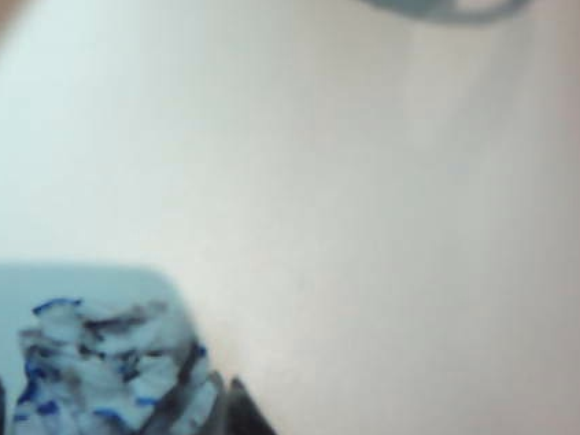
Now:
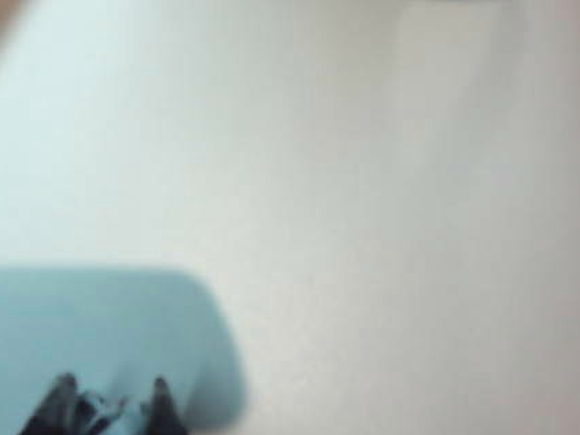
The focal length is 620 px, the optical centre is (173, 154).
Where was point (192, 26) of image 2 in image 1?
[195, 33]
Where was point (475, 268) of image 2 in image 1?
[456, 284]
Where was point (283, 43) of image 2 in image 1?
[282, 55]
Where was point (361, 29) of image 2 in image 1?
[358, 47]
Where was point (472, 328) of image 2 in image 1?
[451, 343]
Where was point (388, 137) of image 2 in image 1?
[379, 153]
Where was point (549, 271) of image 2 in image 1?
[526, 290]
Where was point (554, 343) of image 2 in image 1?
[529, 361]
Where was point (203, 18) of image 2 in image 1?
[206, 26]
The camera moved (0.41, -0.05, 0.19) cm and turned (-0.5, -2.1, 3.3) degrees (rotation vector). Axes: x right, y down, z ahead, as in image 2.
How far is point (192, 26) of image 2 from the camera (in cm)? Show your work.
Same point in image 1: (195, 33)
Lens distortion: small
Corrected for the turn = (195, 33) rotated by (0.5, 2.1, -3.3) degrees = (211, 25)
Disparity in x = 211 - 192 = 19 px
Pixels from centre = 211 - 173 = 38 px
Depth = (focal length · move right - pixels from centre · move ahead) / disparity = (620 · 0.41 - 38 · 0.19) / 19 = (254.2 - 7.22) / 19 = 246.98 / 19 = 13.0 cm
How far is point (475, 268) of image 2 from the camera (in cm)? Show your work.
Same point in image 1: (456, 284)
Lens distortion: small
Corrected for the turn = (456, 284) rotated by (0.5, 2.1, -3.3) degrees = (490, 263)
Disparity in x = 490 - 475 = 15 px
Pixels from centre = 490 - 173 = 317 px
Depth = (focal length · move right - pixels from centre · move ahead) / disparity = (620 · 0.41 - 317 · 0.19) / 15 = (254.2 - 60.23) / 15 = 193.97 / 15 = 12.9 cm
